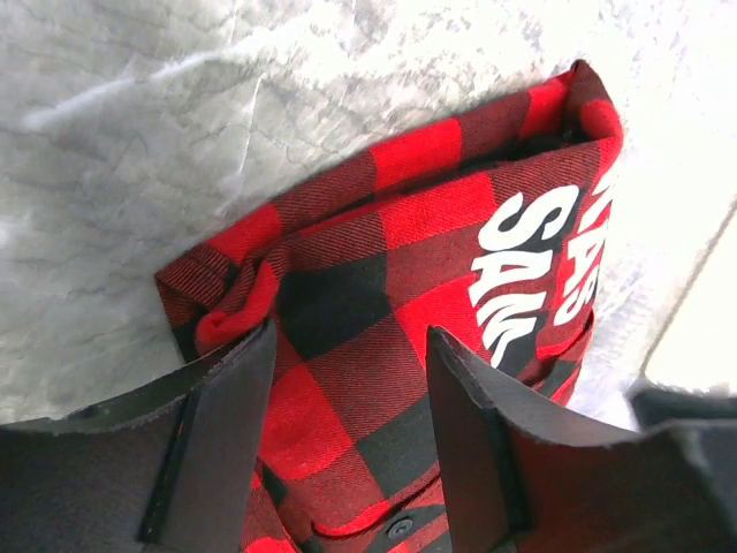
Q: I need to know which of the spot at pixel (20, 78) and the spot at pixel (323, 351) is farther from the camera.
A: spot at pixel (323, 351)
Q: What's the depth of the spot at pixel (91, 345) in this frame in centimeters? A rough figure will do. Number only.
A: 13
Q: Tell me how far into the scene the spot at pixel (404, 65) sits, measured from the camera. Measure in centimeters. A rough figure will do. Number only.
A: 15
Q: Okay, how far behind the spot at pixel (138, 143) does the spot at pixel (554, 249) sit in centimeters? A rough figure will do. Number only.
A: 7
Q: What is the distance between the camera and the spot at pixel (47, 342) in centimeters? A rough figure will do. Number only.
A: 12
